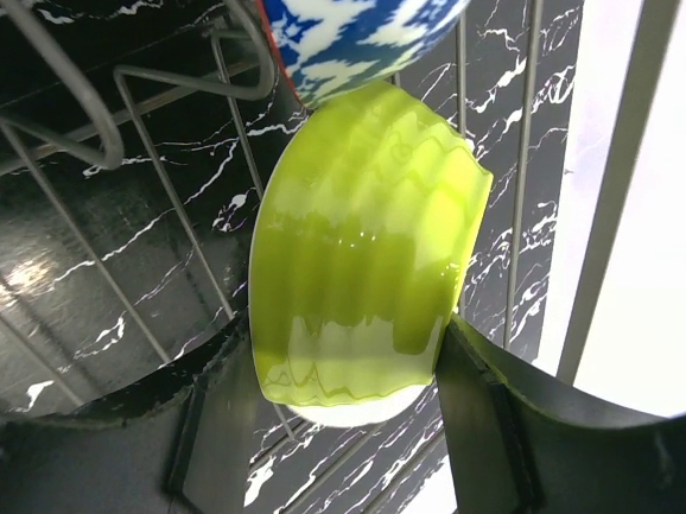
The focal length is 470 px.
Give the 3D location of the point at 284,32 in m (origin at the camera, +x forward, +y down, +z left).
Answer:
(0.077, -0.037, 0.010)

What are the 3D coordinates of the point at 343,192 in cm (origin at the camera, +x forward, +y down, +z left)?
(11.2, -1.5, 0.0)

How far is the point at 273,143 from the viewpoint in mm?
197

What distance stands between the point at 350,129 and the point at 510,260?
12.73 inches

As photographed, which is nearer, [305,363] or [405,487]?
[305,363]

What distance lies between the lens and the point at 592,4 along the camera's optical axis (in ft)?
1.028

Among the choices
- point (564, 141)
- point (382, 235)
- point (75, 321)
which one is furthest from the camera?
point (564, 141)

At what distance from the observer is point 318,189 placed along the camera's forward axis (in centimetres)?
11.2

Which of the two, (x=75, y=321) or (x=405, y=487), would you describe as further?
(x=405, y=487)

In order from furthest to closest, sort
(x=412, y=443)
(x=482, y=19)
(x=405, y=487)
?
(x=405, y=487), (x=412, y=443), (x=482, y=19)

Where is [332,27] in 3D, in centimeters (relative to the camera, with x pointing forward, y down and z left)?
(7.9, -3.9, 0.2)

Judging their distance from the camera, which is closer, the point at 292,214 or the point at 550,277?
the point at 292,214

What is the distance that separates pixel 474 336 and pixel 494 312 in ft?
1.126

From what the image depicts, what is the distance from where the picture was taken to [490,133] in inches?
11.93

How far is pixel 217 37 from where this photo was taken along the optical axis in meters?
0.163

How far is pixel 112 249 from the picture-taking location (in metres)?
0.171

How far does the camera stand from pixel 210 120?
6.88 inches

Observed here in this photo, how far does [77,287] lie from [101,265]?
0.037 feet

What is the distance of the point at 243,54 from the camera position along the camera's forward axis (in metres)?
0.172

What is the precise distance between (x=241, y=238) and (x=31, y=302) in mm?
81

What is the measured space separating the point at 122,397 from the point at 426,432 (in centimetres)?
41.4

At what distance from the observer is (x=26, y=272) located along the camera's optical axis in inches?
6.14

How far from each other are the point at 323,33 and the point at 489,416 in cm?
7.4
